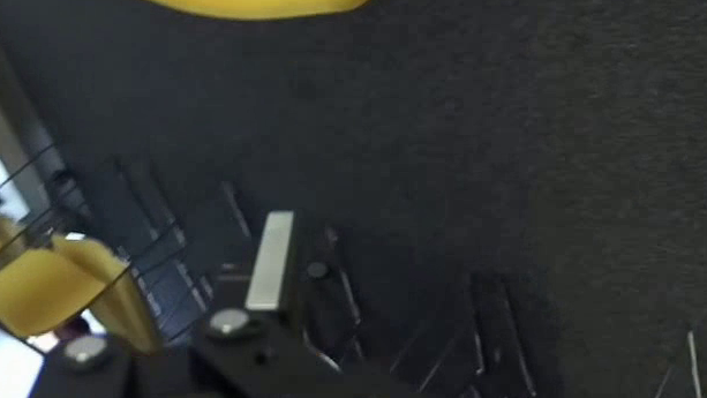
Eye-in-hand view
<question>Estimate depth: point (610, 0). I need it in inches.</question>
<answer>Roughly 52.5in</answer>
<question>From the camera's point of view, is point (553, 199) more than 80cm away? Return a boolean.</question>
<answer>True</answer>
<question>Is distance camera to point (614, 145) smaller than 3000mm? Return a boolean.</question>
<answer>True</answer>
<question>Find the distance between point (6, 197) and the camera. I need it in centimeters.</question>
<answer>Roughly 372.5cm</answer>
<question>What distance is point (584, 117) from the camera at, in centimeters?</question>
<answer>Roughly 152.6cm</answer>
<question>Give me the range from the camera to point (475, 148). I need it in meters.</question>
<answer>Roughly 1.771m</answer>
